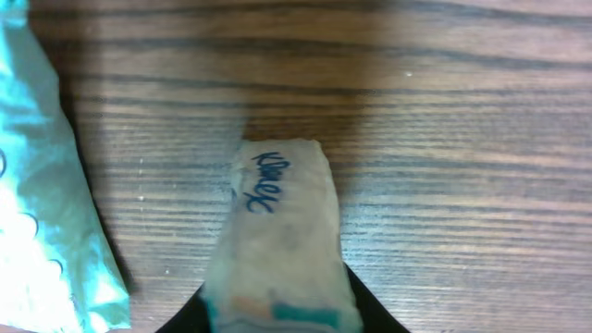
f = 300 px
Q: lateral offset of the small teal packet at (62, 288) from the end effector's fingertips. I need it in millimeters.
67 left
